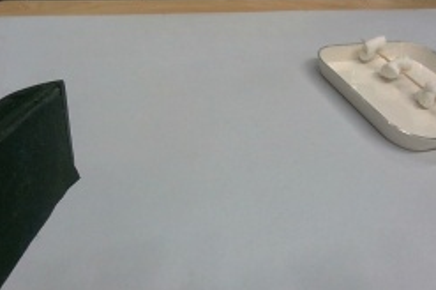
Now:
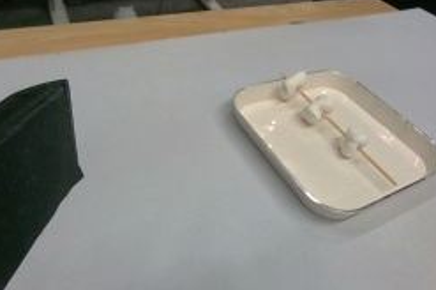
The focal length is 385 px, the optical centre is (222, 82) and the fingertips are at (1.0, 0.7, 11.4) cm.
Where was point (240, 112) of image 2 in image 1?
[326, 63]
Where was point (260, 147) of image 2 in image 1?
[343, 92]
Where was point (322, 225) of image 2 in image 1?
[402, 153]
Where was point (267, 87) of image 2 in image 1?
[348, 49]
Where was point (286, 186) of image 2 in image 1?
[368, 123]
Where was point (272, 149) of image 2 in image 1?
[356, 90]
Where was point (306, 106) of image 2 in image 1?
[385, 64]
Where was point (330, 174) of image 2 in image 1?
[409, 116]
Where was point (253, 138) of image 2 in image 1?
[336, 85]
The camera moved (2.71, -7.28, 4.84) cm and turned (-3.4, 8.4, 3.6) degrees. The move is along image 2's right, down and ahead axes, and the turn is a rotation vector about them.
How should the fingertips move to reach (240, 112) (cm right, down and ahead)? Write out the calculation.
In image 1: (326, 63)
Lens distortion: small
With the camera's turn undone = (326, 63) rotated by (3.4, -8.4, -3.6) degrees = (266, 36)
Disparity in y = 36 - 112 = -76 px
Pixels from centre = 36 - 82 = -46 px
Depth = (focal length * move down - pixels from centre * move ahead) / disparity = (385 * (-7.28) - (-46) * 4.84) / (-76) = (-2802.8 - (-222.64)) / (-76) = -2580.16 / (-76) = 33.9 cm
Right of the camera = (x - centre x) * depth / focal length = (240 - 222) * 33.9 / 385 = 1.6 cm
Down from the camera = (y - centre y) * depth / focal length = (112 - 82) * 33.9 / 385 = 2.6 cm
From the fingertips = (right, down, depth) - fingertips = (1.6, 2.6, 33.9) - (1.0, 0.7, 11.4) = (0.6, 1.9, 22.5) cm
Is that point where the fingertips would close? no
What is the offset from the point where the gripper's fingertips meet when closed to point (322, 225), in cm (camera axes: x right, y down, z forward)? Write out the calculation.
In image 1: (402, 153)
Lens distortion: small
With the camera's turn undone = (402, 153) rotated by (3.4, -8.4, -3.6) degrees = (339, 117)
Disparity in y = 117 - 225 = -108 px
Pixels from centre = 117 - 82 = 35 px
Depth = (focal length * move down - pixels from centre * move ahead) / disparity = (385 * (-7.28) - 35 * 4.84) / (-108) = (-2802.8 - 169.4) / (-108) = -2972.2 / (-108) = 27.5 cm
Right of the camera = (x - centre x) * depth / focal length = (322 - 222) * 27.5 / 385 = 7.1 cm
Down from the camera = (y - centre y) * depth / focal length = (225 - 82) * 27.5 / 385 = 10.2 cm
From the fingertips = (right, down, depth) - fingertips = (7.1, 10.2, 27.5) - (1.0, 0.7, 11.4) = (6.1, 9.5, 16.1) cm
Is that point where the fingertips would close? no
